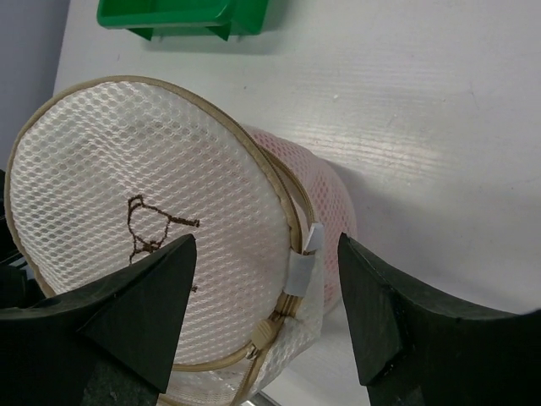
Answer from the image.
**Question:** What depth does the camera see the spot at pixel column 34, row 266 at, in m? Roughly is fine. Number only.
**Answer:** 0.20

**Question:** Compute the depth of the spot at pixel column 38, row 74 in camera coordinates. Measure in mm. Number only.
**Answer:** 642

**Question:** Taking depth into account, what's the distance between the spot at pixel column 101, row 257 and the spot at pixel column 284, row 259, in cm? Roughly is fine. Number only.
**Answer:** 10

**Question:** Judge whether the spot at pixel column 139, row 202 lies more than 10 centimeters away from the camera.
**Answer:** Yes

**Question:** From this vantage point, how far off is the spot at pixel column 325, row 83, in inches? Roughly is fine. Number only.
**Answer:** 12

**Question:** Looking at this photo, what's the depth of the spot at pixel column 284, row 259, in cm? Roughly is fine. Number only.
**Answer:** 16

